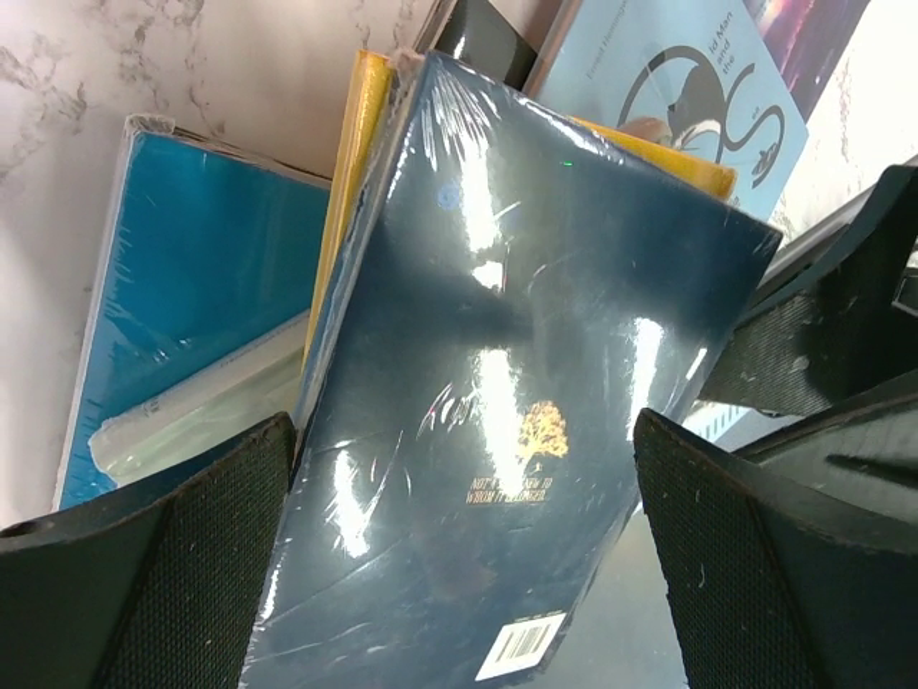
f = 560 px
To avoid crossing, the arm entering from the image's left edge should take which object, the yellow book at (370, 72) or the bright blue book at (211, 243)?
The bright blue book.
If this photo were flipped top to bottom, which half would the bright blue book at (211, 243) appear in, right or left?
Left.
